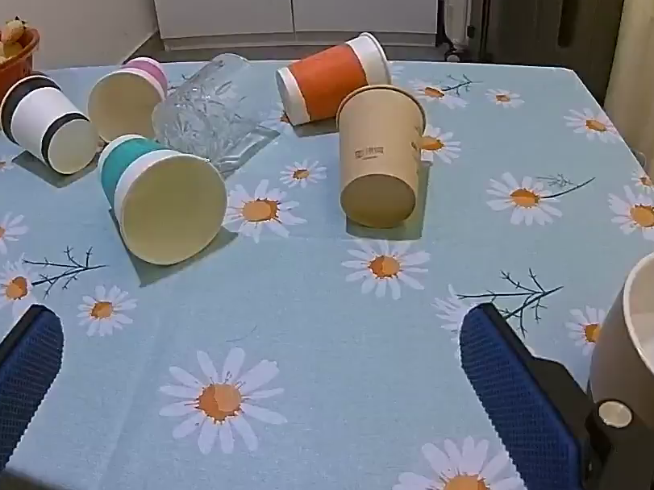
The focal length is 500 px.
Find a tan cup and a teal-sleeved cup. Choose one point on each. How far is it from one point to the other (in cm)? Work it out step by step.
Tan cup: at (382, 121), depth ≈ 33.8 cm
Teal-sleeved cup: at (167, 197), depth ≈ 30.9 cm
Gap in the image plane ≈ 15.3 cm
Depth gap = 33.8 - 30.9 = 2.9 cm
Total distance = √(gap in the image plane² + depth gap²) = √(15.3² + 2.9²) = 15.6 cm
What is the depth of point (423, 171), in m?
0.385
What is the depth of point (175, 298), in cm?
30.5
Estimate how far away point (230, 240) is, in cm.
34.4
